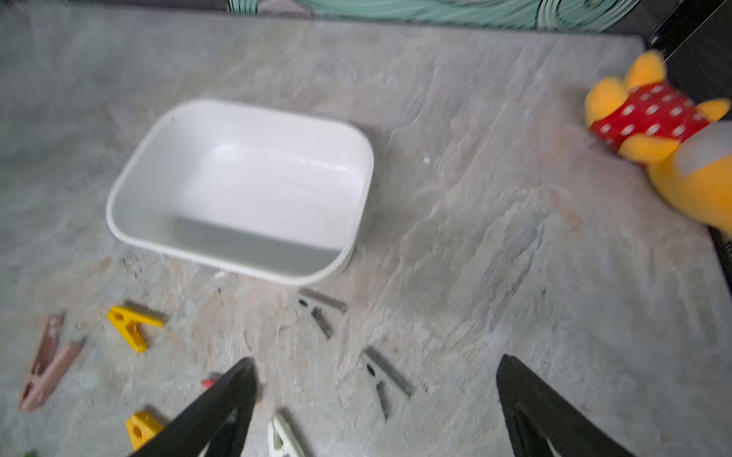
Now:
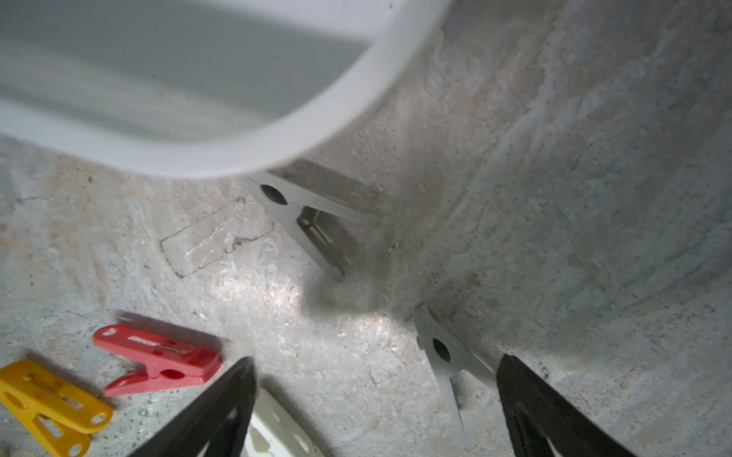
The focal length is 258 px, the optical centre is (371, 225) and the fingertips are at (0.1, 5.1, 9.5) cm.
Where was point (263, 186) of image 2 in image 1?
[299, 300]
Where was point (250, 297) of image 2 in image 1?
[282, 357]
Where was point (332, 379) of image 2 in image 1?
[319, 405]
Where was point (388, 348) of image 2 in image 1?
[349, 381]
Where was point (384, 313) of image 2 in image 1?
[346, 360]
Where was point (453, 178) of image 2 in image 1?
[372, 295]
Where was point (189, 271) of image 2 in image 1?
[255, 346]
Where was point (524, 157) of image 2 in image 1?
[398, 284]
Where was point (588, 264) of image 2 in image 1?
[431, 327]
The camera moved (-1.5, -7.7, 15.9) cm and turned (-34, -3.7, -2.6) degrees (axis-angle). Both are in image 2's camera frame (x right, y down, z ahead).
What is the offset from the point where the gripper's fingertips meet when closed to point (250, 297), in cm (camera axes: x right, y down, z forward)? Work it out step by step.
Same point in image 1: (282, 357)
Lens distortion: small, but non-square pixels can throw off triangulation
Depth ≈ 12.0 cm
Right of the camera ≈ -5.7 cm
Down from the camera ≈ 3.1 cm
From the fingertips = (right, down, depth) - fingertips = (-5.7, 3.1, 12.0) - (0.1, 5.1, 9.5) = (-5.8, -2.0, 2.5) cm
Would the fingertips close on that exact spot? no
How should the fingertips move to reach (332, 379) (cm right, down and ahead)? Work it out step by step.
Same point in image 1: (319, 405)
Lens distortion: small
Without the rotation = (319, 405) rotated by (34, 3.7, 2.6) degrees = (341, 227)
Disparity in y = 227 - 379 = -152 px
Pixels from centre = 227 - 225 = 2 px
Depth = (focal length · move down - pixels from centre · move ahead) / disparity = (258 · (-7.7) - 2 · 15.9) / (-152) = (-1986.6 - 31.8) / (-152) = -2018.4 / (-152) = 13.3 cm
Right of the camera ≈ -2.0 cm
Down from the camera ≈ 7.4 cm
From the fingertips = (right, down, depth) - fingertips = (-2.0, 7.4, 13.3) - (0.1, 5.1, 9.5) = (-2.1, 2.3, 3.8) cm
Would the fingertips close on that exact spot? no
